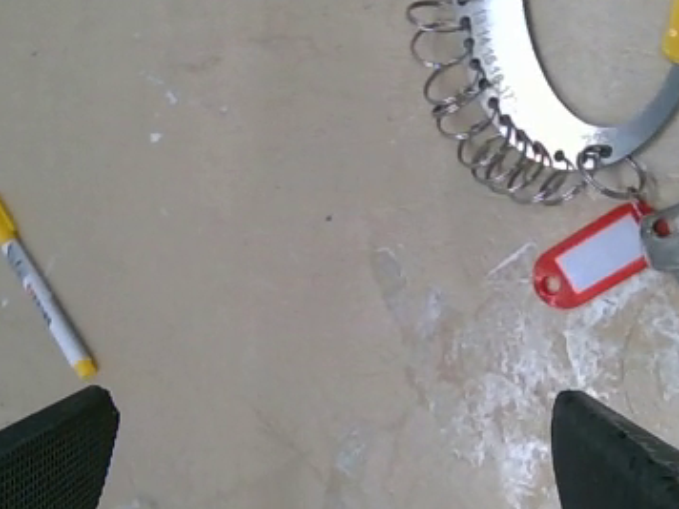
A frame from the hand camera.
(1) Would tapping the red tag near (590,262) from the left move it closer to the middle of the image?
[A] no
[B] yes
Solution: [A]
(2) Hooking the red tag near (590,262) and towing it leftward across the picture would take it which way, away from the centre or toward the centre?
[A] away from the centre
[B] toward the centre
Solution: [B]
